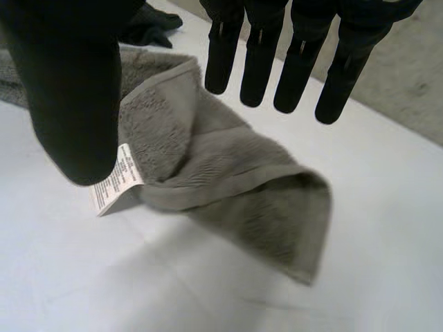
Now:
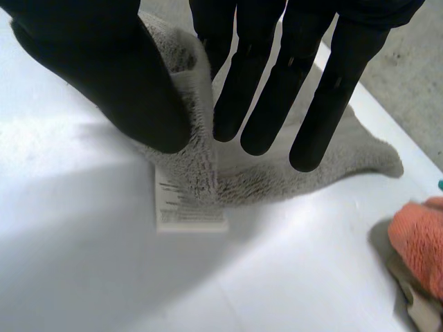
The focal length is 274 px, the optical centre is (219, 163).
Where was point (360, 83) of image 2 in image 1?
[389, 119]
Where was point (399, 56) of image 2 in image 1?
[422, 86]
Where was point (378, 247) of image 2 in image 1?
out of view
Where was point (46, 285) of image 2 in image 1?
out of view
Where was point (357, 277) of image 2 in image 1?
out of view
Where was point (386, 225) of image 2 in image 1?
out of view
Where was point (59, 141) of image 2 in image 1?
out of view
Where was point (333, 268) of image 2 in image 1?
out of view
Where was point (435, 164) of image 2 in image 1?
out of view
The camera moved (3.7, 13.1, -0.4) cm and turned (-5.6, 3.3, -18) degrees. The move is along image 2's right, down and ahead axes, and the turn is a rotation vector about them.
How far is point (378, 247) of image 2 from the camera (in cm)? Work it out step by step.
Match in image 1: out of view, so can't triangulate
Depth ≈ 23.2 cm
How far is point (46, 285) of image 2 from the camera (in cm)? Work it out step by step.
Match in image 1: out of view, so can't triangulate
Depth ≈ 10.2 cm
